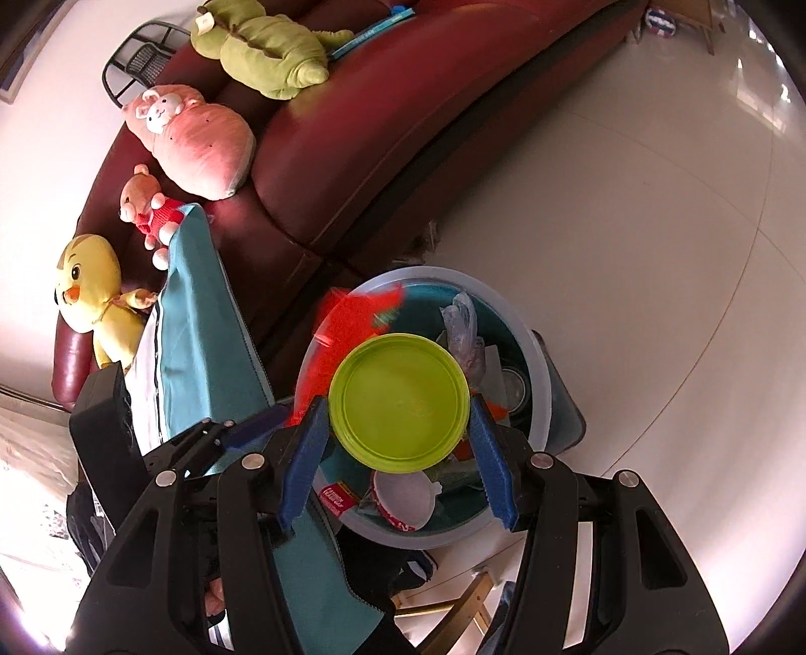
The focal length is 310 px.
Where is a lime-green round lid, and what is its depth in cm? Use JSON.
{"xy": [401, 403], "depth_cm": 12.5}
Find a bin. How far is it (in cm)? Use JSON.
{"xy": [534, 363], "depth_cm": 18.6}
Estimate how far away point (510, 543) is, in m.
0.486
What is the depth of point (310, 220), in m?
0.484
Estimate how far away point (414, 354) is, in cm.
12.6
